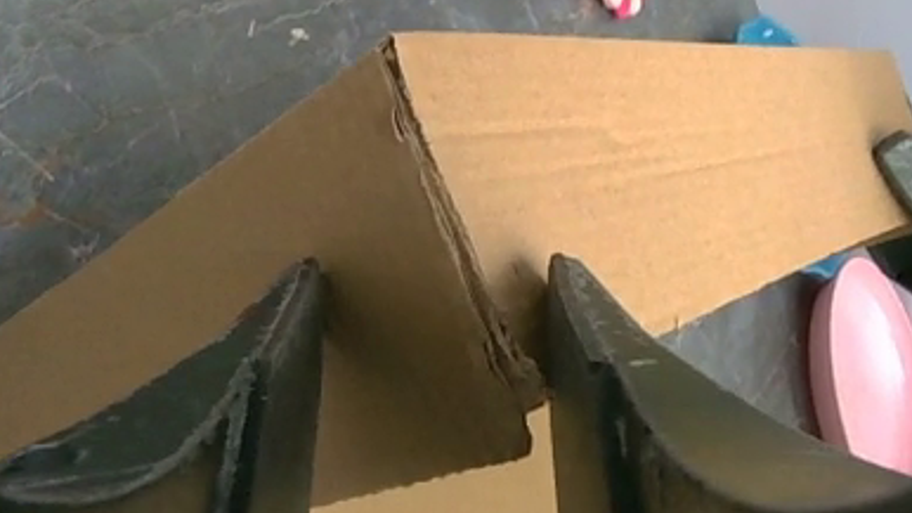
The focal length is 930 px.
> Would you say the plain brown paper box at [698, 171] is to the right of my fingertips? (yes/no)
Yes.
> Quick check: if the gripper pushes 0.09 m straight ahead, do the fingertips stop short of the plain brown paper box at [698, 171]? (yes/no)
No.
